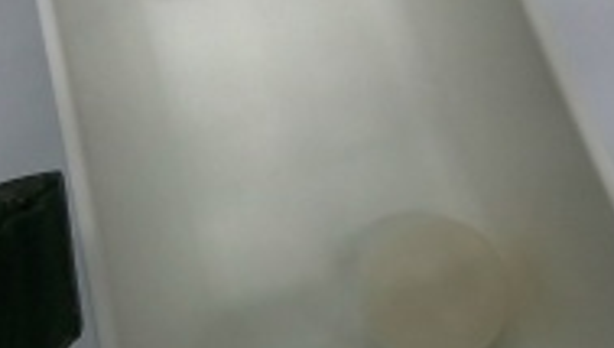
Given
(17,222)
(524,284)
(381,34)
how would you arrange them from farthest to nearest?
(381,34) → (524,284) → (17,222)

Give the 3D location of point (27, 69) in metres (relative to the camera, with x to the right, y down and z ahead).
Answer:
(-0.096, -0.036, 0.249)

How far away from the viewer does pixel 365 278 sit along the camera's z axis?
0.211 meters

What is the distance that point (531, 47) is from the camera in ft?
0.446

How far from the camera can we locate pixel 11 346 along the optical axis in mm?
76

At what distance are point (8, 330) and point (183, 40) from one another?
179 mm

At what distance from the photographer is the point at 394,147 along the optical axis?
22.4 centimetres

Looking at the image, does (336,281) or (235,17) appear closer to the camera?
(336,281)

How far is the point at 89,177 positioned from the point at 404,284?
4.22 inches

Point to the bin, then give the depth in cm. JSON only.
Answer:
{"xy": [287, 30], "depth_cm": 24.1}

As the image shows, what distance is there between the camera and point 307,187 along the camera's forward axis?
0.222m

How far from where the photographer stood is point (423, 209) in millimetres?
216

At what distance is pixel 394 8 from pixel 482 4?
8.1 centimetres

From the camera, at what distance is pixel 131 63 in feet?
0.728

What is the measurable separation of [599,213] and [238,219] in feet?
0.396

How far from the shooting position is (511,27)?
0.474 feet

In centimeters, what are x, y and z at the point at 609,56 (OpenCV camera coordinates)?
(10.0, -3.9, 22.6)

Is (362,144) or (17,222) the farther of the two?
(362,144)
